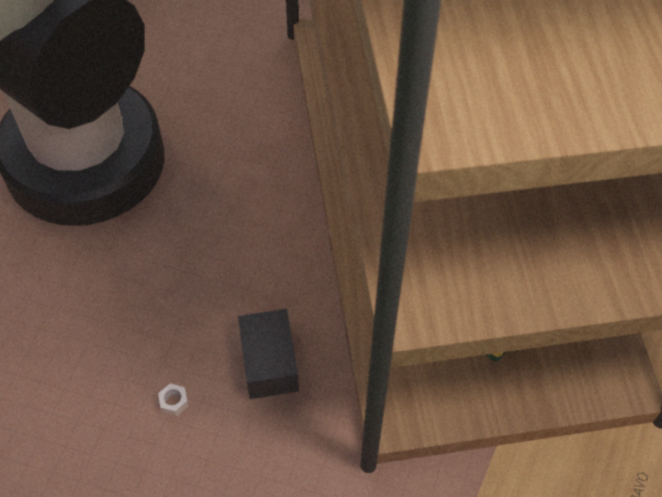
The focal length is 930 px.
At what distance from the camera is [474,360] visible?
57.0 cm

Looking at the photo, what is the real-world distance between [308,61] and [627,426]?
348mm

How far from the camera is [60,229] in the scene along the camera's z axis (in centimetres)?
64.1

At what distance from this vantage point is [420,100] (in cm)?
26.8

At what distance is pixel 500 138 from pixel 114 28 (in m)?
0.304

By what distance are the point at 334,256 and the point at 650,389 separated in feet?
0.705

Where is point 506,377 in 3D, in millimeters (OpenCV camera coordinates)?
(107, 79, 564)

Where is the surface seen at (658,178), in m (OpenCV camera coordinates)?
(0.170, -0.036, 0.475)

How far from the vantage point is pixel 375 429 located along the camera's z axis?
19.24 inches

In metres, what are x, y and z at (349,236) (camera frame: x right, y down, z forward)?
(0.012, -0.008, 0.618)

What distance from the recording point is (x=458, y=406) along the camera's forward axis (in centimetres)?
55.4

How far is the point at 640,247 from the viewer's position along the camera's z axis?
45.3 centimetres

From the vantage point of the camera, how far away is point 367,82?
1.670 feet

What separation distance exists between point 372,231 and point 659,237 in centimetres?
14.3

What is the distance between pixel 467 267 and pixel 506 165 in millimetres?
141

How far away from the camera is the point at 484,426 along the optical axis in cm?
54.7

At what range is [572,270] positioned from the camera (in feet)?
1.462

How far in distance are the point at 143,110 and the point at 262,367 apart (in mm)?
212
